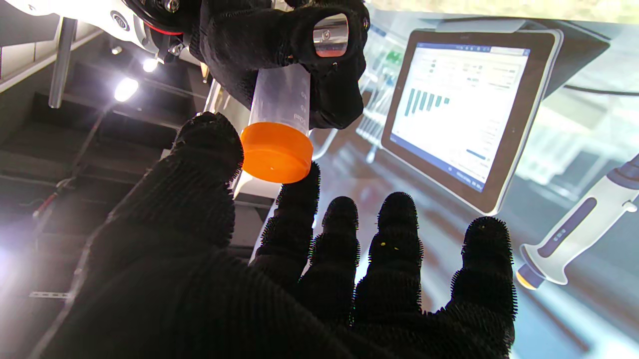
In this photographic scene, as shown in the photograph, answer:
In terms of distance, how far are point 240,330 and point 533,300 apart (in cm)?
60.3

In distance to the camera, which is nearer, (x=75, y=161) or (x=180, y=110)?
(x=75, y=161)

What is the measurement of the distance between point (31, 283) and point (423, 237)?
2.592 meters

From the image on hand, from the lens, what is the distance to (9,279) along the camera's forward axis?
181.5cm

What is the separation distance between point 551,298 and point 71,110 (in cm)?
474.7

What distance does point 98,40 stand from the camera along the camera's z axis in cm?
352.9

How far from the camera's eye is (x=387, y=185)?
78.4 centimetres

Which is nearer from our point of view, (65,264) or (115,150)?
(65,264)

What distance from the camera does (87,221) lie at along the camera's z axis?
2.476 metres

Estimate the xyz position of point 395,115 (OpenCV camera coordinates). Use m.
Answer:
(0.235, -0.190, 0.815)

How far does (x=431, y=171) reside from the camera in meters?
0.683

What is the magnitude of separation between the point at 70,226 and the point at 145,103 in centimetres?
204.4

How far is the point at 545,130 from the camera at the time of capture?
50.7cm

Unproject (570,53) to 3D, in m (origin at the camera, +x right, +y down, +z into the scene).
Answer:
(0.475, -0.234, 0.501)

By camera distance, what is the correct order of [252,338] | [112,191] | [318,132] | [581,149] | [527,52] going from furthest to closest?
[112,191] → [318,132] → [527,52] → [581,149] → [252,338]

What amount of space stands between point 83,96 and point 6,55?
76.1 cm

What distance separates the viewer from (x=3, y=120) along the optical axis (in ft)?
9.455

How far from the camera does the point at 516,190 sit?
0.525 m

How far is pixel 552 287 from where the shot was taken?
452 millimetres

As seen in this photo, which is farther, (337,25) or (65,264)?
(65,264)

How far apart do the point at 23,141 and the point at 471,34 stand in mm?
4375

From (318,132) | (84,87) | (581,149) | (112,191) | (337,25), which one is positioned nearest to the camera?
(337,25)

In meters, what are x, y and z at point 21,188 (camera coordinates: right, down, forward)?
(-2.762, 0.091, 2.500)
